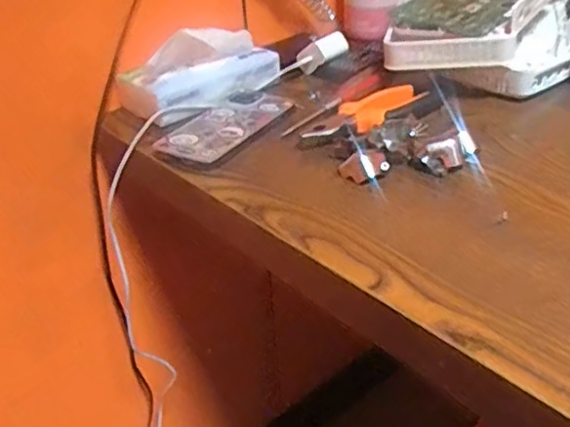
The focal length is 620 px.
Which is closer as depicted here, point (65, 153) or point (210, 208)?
point (65, 153)

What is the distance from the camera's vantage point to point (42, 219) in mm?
612

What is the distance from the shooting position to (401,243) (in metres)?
0.414

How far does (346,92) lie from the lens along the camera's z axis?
0.576 meters

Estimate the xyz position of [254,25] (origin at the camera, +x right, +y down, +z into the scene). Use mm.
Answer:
(-33, -202, 666)

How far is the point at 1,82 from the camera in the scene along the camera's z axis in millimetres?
385

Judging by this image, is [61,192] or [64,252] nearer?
[61,192]

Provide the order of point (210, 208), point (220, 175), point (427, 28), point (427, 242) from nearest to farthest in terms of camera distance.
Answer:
point (427, 242) < point (220, 175) < point (427, 28) < point (210, 208)

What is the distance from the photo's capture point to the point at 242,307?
2.948ft

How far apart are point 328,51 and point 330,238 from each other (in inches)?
10.77

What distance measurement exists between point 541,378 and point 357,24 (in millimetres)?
481

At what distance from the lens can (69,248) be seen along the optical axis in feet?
2.203

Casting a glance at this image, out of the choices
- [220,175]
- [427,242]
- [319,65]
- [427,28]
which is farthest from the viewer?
[319,65]

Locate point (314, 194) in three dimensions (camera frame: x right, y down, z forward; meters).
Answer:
(0.023, -0.015, 0.481)

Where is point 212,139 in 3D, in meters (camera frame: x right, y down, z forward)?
(-0.062, -0.062, 0.525)

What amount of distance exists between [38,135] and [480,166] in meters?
0.349

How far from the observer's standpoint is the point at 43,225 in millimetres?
622

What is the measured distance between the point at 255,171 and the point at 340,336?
22.80 inches

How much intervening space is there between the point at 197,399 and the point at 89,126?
54.0 centimetres

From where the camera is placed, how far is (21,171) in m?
0.532

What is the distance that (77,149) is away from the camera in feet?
1.856

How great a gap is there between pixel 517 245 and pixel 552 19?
0.346 meters

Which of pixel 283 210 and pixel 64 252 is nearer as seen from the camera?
pixel 283 210
